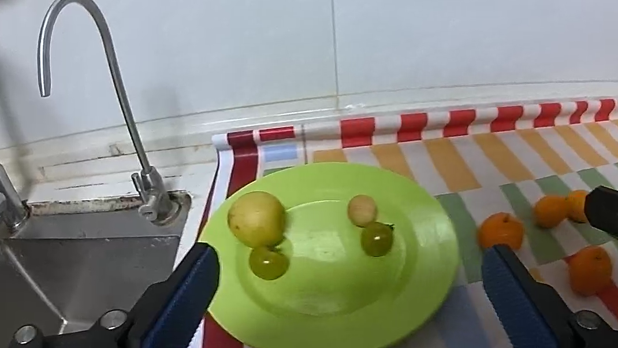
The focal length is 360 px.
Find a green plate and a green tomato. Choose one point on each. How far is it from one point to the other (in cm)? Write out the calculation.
Green plate: pixel (340, 303), depth ≈ 25.0 cm
Green tomato: pixel (269, 263), depth ≈ 25.9 cm
Difference in the image plane ≈ 6.1 cm
Depth difference = 25.9 − 25.0 = 0.9 cm
Distance = √(difference in the image plane² + depth difference²) = √(6.1² + 0.9²) = 6.2 cm
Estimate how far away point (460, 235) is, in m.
0.308
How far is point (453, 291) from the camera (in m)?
0.257
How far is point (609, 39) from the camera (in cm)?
43.9
